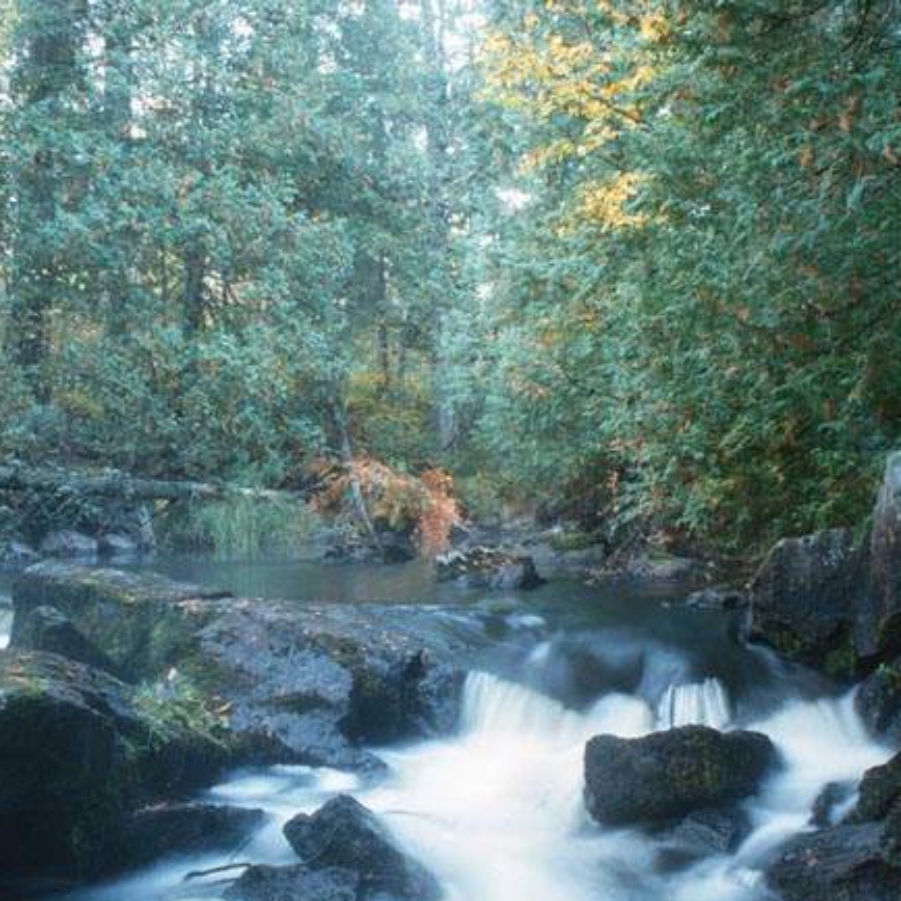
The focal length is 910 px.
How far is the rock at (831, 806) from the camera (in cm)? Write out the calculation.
Edges: (849, 781), (812, 827)
True size: about 36.5 cm
Size in pixels = sqrt((849 - 812)^2 + (827 - 781)^2) = 59 px
Distance from the camera = focal length * true size / size in pixels = 910 * 36.5 / 59 = 563.0 cm
